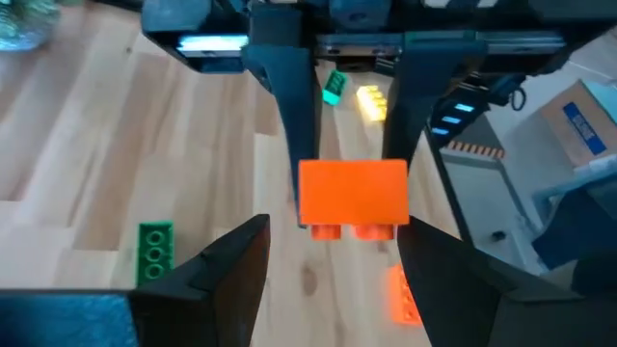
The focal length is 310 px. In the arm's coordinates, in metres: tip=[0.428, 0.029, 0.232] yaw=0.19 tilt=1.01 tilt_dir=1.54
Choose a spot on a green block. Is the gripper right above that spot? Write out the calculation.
Green block: at (155, 241)
Where the gripper would land: (339, 230)
Offset right in the image ≈ -0.094 m
Offset up in the image ≈ 0.076 m (as if seen from straight overhead; perspective puts the point's pixel below the landing spot)
Image right, in the arm's axes = (cos(yaw), sin(yaw)) = (cos(0.19), sin(0.19)) = (0.982, 0.189)
Image up, in the arm's axes = (-sin(yaw), cos(yaw)) = (-0.189, 0.982)
Move = offset right × image right + offset up × image up = -0.094 × (0.982, 0.189) + 0.076 × (-0.189, 0.982) = (-0.107, 0.057) m
Target = tip + move = (0.428, 0.029) + (-0.107, 0.057) = (0.321, 0.086) m
Distance to move = √((-0.107)² + 0.057²) = 0.121 m
Lined up (within 0.02 m)? 0.121 ≥ 0.02, so no
